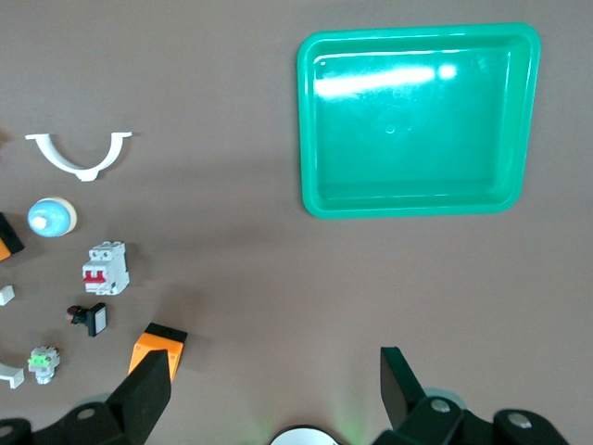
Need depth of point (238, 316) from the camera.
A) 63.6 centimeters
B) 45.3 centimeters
A) 63.6 centimeters
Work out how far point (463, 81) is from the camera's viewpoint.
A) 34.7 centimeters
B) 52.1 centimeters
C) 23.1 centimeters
B) 52.1 centimeters
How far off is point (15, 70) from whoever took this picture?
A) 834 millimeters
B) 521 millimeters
B) 521 millimeters
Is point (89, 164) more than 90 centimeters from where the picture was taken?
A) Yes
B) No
B) No
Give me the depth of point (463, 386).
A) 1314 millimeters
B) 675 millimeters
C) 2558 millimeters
B) 675 millimeters
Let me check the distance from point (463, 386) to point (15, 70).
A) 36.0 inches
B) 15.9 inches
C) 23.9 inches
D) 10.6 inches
A) 36.0 inches
